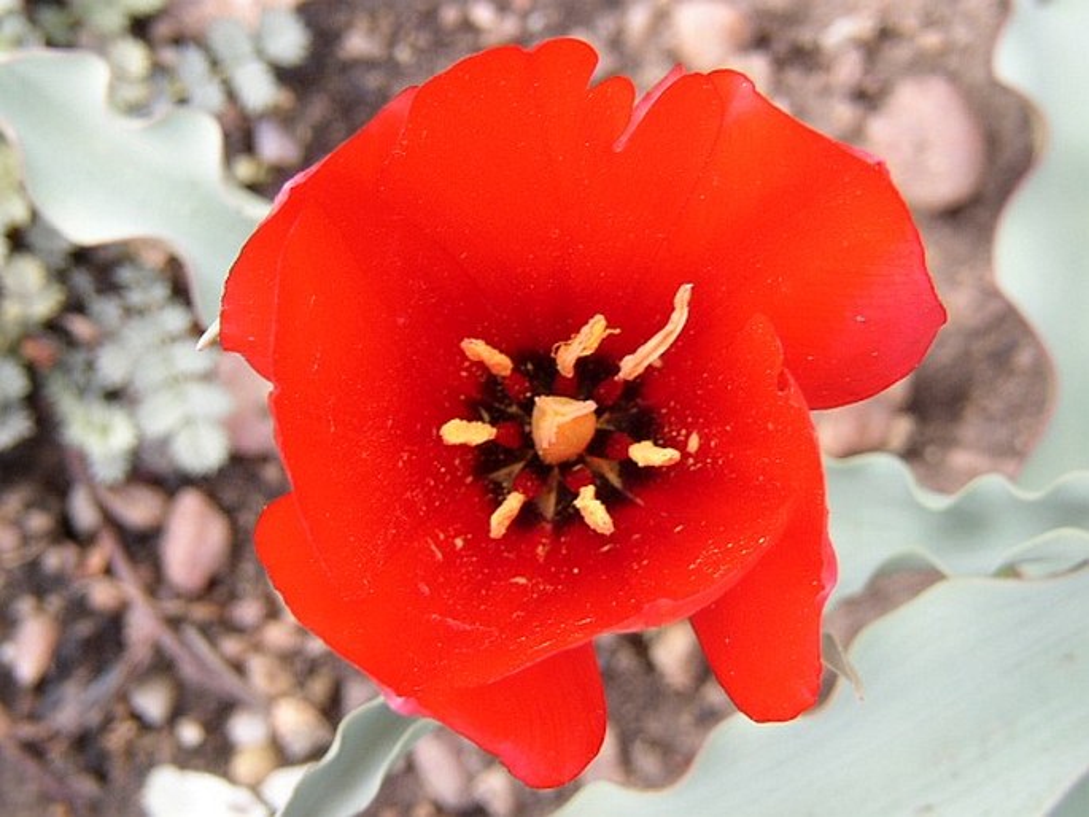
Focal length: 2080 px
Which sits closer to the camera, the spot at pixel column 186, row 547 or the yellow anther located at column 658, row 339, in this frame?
The yellow anther located at column 658, row 339.
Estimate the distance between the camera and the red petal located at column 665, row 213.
Roughly 9.5 inches.
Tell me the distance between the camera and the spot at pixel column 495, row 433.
Roughly 10.2 inches.
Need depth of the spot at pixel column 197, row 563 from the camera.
Roughly 14.2 inches.
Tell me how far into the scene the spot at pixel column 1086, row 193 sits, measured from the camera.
Roughly 12.6 inches.
